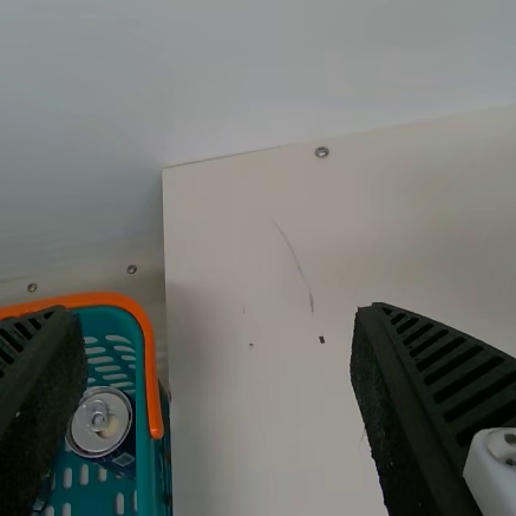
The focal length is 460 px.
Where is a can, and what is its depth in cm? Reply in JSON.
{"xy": [100, 436], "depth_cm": 34.2}
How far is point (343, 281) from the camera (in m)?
0.398
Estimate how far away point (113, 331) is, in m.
0.380
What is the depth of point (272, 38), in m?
0.383
